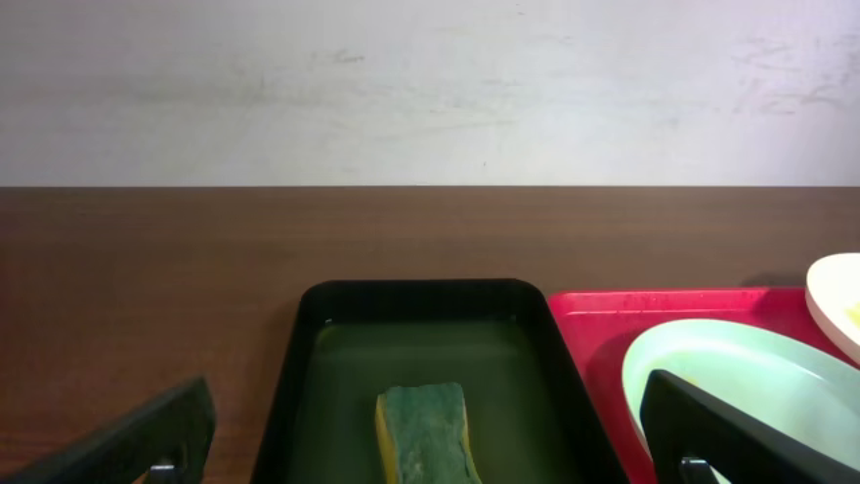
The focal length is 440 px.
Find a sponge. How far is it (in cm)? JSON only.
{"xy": [422, 428], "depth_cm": 25.0}
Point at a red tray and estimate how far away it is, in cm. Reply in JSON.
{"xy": [601, 317], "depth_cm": 38.4}
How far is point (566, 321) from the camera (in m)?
0.378
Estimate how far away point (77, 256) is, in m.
0.444
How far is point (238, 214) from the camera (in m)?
0.536
